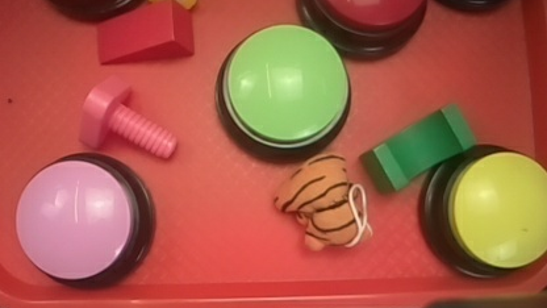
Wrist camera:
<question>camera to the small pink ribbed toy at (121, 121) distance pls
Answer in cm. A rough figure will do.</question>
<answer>26 centimetres</answer>
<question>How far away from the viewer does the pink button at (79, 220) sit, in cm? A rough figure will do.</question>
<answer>25 centimetres</answer>
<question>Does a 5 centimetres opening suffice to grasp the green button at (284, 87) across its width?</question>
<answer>no</answer>
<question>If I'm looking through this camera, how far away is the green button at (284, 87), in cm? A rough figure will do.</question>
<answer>25 centimetres</answer>
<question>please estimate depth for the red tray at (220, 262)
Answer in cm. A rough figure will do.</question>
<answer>28 centimetres</answer>
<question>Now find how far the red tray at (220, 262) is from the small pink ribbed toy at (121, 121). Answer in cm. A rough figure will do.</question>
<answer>11 centimetres</answer>
